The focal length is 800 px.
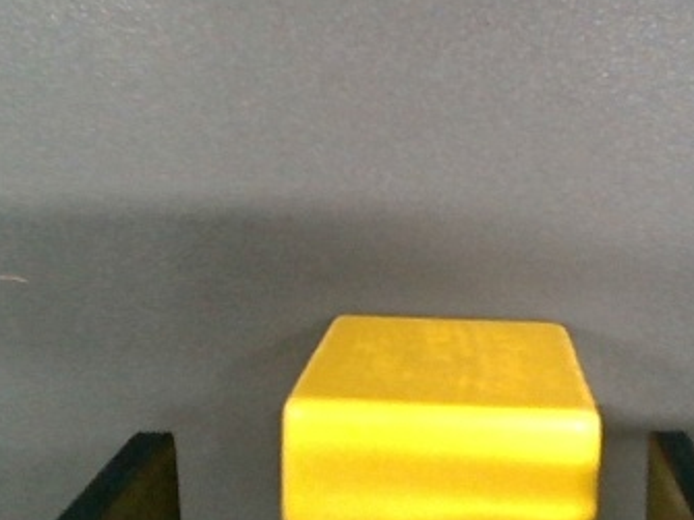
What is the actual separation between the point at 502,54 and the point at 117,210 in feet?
0.285

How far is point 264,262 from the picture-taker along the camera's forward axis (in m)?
0.174

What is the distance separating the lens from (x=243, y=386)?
0.587ft

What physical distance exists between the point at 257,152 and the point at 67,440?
0.075 metres

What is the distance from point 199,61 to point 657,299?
0.354 feet

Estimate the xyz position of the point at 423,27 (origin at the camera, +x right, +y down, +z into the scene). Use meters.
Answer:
(0.016, -0.048, 0.160)

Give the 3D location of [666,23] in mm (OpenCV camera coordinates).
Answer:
(65, -48, 154)

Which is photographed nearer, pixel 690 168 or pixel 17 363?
pixel 690 168

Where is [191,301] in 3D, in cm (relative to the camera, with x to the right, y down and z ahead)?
(-3.2, 0.8, 17.7)

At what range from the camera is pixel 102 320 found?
18.0 centimetres

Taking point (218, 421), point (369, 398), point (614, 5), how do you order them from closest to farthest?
point (369, 398) → point (614, 5) → point (218, 421)

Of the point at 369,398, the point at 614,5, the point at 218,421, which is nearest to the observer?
the point at 369,398

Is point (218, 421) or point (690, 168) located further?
point (218, 421)

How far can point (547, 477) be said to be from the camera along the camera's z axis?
124mm

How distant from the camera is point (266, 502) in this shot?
0.183 metres

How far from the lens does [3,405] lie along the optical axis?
0.610ft

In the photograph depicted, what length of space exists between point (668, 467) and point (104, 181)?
0.123 m

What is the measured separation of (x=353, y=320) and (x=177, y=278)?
3.9cm

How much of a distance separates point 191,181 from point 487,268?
0.065 meters

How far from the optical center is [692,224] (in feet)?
0.527

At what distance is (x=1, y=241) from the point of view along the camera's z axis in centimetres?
17.9

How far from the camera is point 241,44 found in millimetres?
166

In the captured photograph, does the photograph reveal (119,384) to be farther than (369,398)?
Yes
